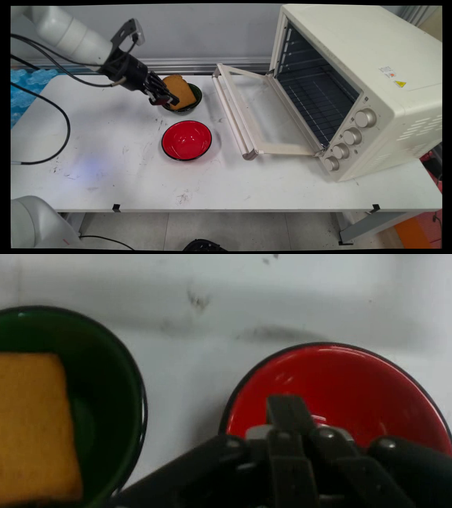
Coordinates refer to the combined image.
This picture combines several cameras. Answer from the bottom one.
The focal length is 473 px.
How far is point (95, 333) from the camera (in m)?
0.334
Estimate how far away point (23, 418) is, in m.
0.319
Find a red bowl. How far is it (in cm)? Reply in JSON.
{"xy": [347, 387], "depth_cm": 35.1}
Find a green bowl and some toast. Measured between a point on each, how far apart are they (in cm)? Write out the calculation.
Green bowl: at (117, 382), depth ≈ 33.8 cm
Toast: at (10, 428), depth ≈ 31.2 cm
Gap across the image ≈ 7.0 cm
Depth gap = 33.8 − 31.2 = 2.6 cm
Distance = √(gap across the image² + depth gap²) = √(7.0² + 2.6²) = 7.5 cm
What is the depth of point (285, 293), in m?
0.422
